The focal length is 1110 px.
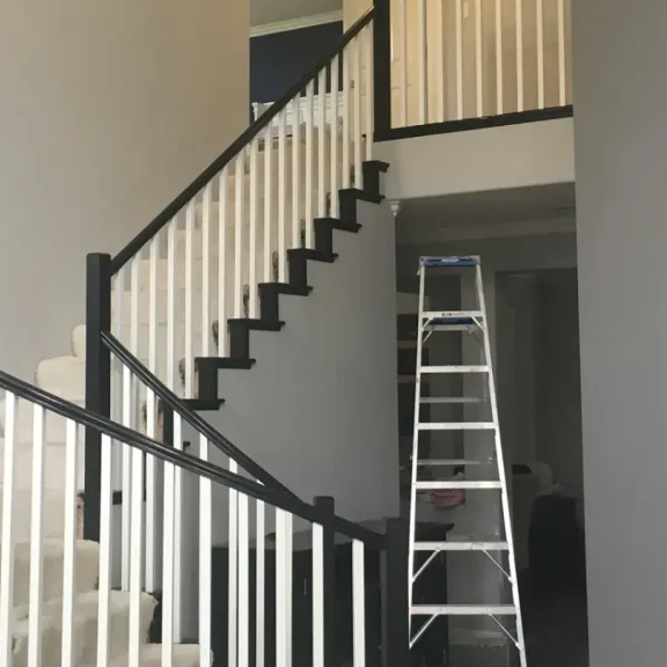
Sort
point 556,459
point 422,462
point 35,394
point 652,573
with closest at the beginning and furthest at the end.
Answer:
1. point 35,394
2. point 652,573
3. point 422,462
4. point 556,459

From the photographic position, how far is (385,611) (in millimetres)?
3356

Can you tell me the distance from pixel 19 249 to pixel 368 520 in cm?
226

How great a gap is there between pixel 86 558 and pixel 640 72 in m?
2.83

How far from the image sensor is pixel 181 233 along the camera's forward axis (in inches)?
256

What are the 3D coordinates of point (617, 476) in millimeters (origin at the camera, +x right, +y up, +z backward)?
(1144, -572, -4534)

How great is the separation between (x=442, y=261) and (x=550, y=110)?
3.21ft

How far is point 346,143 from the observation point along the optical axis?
5.97m

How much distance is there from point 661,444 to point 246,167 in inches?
101

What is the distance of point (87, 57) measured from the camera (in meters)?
5.80

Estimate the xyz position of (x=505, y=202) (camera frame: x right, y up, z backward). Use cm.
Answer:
(98, 75, -628)

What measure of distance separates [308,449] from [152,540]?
6.89ft

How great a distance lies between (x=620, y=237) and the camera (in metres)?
4.50

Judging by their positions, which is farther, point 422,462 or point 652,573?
point 422,462

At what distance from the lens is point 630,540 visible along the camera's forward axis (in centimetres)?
443

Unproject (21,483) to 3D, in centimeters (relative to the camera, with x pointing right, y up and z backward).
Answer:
(-126, -60, -458)

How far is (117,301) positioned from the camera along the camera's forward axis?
15.9ft

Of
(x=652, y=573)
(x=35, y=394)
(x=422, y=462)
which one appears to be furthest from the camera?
(x=422, y=462)

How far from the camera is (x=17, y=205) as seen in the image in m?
5.36

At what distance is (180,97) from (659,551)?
381cm

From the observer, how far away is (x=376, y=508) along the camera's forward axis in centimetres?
606

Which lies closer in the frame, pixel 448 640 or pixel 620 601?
pixel 620 601

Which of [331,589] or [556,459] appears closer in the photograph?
[331,589]
